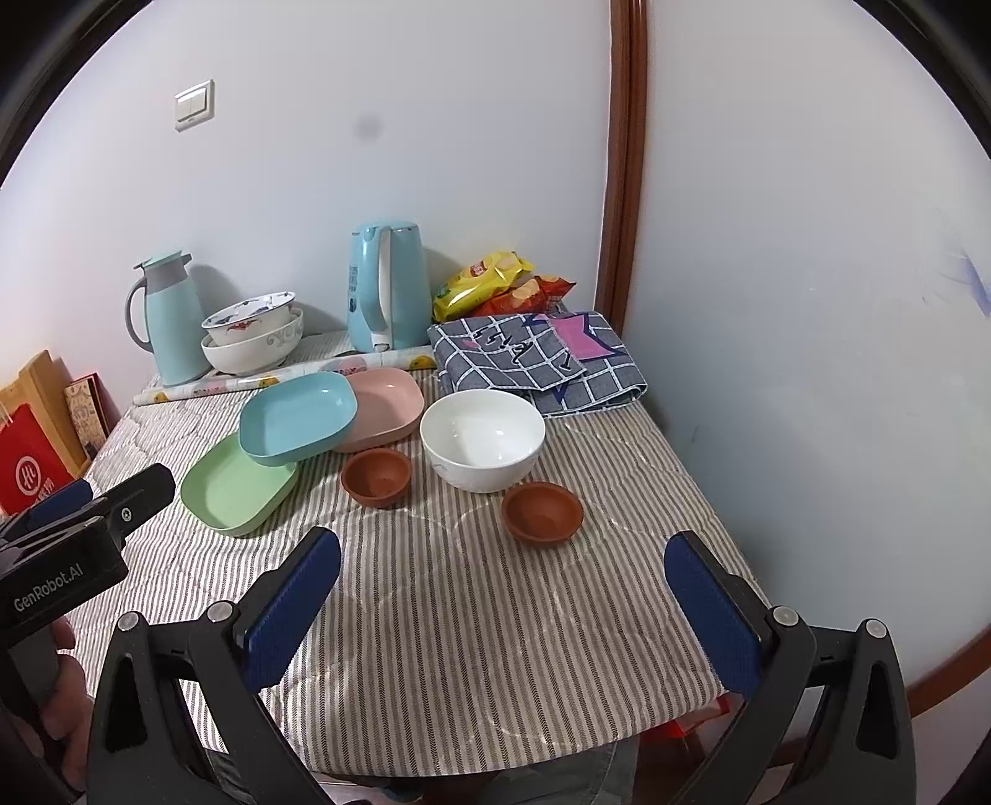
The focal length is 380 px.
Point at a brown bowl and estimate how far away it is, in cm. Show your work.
Position in the image: (542, 515)
Opposite edges: (502, 514), (583, 514)
Size in pixels = 583 - 502 = 81 px
Actual size ≈ 7.2 cm
Distance = focal length * actual size / size in pixels = 380 * 7.2 / 81 = 33.8 cm
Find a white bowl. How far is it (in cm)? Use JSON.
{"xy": [483, 437], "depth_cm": 41.3}
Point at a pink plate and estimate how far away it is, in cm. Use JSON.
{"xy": [390, 398], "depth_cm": 49.8}
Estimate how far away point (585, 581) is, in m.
0.301
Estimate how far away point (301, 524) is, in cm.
33.0
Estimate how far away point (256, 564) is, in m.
0.284
